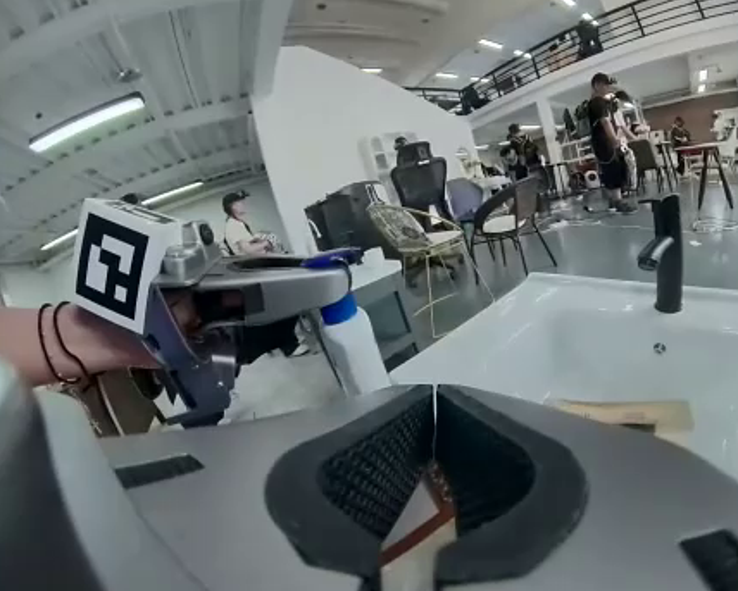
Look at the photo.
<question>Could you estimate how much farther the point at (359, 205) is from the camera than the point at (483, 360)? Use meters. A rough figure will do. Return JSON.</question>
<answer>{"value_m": 2.3}</answer>
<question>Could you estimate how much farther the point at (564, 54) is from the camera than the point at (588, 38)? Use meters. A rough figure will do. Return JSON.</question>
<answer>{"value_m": 0.7}</answer>
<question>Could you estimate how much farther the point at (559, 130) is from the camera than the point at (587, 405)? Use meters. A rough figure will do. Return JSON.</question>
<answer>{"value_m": 3.7}</answer>
